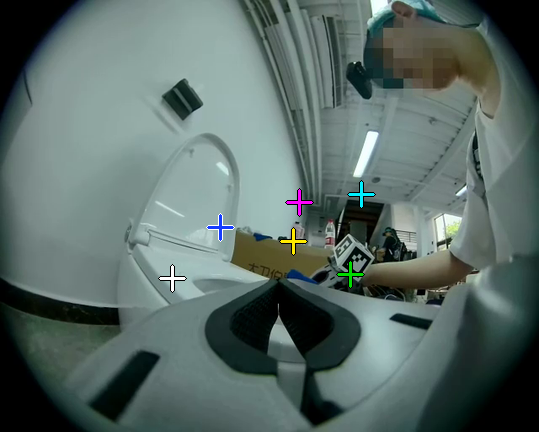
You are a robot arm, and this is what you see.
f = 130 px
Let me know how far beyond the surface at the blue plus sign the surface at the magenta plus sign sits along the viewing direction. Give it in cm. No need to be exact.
~260cm
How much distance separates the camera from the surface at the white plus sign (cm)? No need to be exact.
~17cm
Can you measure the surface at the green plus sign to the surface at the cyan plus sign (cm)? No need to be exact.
~388cm
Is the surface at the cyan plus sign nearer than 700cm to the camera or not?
Yes
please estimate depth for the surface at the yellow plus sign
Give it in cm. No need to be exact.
~114cm
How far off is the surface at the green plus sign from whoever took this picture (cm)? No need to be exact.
~23cm
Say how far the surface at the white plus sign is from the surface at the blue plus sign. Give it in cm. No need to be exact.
~41cm
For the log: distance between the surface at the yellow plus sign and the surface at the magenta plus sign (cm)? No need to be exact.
~216cm
